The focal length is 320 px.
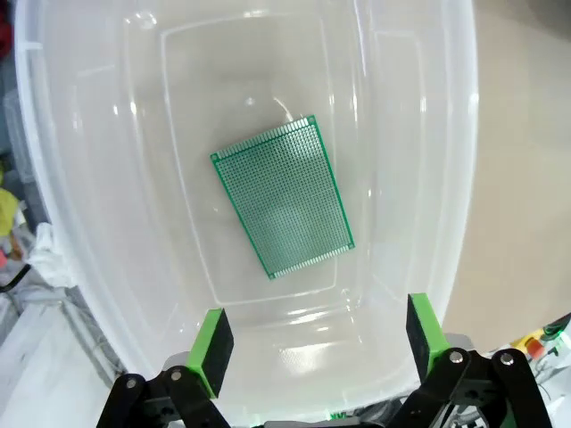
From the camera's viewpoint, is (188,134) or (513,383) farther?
(188,134)

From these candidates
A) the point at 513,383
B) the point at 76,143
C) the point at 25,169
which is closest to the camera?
the point at 513,383

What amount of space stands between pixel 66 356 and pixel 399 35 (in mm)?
1747

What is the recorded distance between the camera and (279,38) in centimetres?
20.0

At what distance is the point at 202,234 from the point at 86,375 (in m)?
1.660

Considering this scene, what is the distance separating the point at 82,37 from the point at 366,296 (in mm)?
314

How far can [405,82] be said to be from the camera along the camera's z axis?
0.585ft

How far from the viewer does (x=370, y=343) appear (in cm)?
27.6

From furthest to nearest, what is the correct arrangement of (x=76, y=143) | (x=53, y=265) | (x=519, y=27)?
(x=53, y=265)
(x=519, y=27)
(x=76, y=143)

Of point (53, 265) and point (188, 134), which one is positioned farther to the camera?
point (53, 265)

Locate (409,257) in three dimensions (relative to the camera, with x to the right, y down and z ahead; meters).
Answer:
(0.088, 0.027, 0.219)

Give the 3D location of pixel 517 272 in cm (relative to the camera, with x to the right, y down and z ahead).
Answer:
(29.6, 6.9, 33.5)

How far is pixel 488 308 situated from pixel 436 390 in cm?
35.9

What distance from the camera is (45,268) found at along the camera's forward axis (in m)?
1.185

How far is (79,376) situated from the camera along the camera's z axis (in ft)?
4.173

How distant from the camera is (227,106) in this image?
0.217 meters

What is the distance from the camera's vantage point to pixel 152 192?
0.237 m

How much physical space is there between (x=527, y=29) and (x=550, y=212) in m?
0.219

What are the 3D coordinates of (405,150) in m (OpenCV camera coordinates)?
(0.079, -0.045, 0.201)

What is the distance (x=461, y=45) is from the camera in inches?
4.77

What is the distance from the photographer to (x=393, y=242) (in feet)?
0.806

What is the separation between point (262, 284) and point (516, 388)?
0.773 feet

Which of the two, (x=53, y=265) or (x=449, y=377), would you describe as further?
(x=53, y=265)
